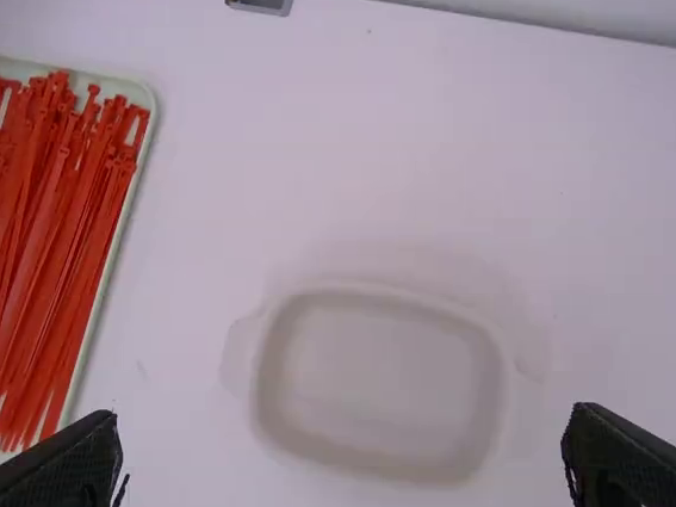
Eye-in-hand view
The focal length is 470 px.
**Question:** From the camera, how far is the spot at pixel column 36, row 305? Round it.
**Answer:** 40 centimeters.

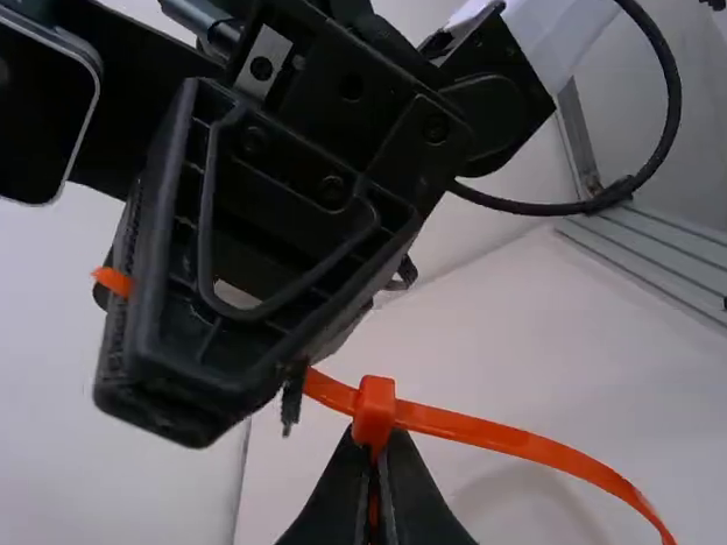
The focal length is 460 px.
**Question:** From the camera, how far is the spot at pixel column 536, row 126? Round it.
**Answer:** 22 centimeters.

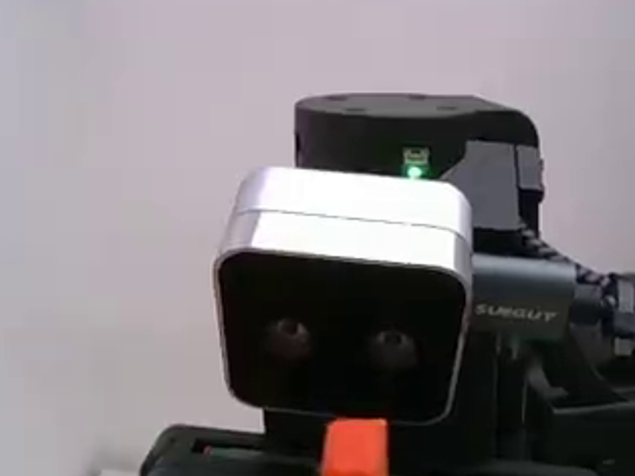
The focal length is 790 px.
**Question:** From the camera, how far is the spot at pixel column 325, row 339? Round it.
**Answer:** 13 centimeters.

